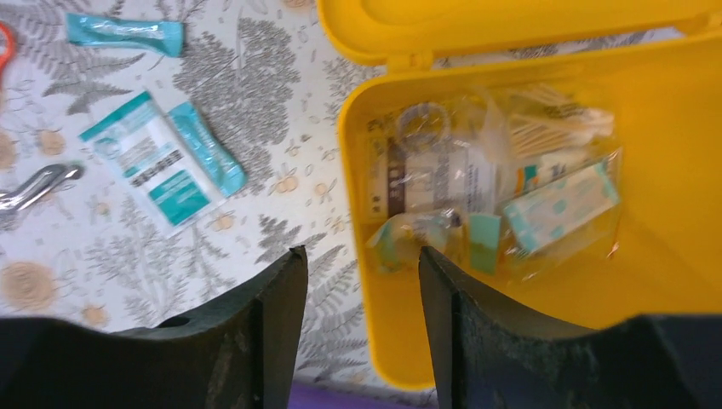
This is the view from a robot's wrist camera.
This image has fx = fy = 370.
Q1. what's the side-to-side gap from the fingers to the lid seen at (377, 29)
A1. Right: 0.3 inches

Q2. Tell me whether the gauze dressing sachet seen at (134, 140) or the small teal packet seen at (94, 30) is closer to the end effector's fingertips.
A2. The gauze dressing sachet

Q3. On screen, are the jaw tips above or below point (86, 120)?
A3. Below

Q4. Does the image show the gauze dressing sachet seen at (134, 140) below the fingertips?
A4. No

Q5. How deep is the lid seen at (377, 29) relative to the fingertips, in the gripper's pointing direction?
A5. 4.0 inches

